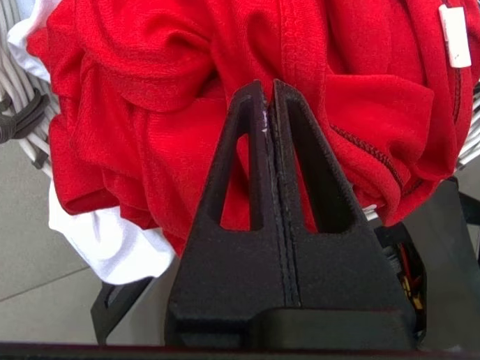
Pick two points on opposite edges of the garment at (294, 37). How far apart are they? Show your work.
Physical size: about 18.5 cm
Opposite edges: (49, 71), (478, 13)
Size in the image = sqrt((478 - 49)^2 + (71 - 13)^2) = 433 px
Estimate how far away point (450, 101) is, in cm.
19.1
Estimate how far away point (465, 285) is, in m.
0.554
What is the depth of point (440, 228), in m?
0.532
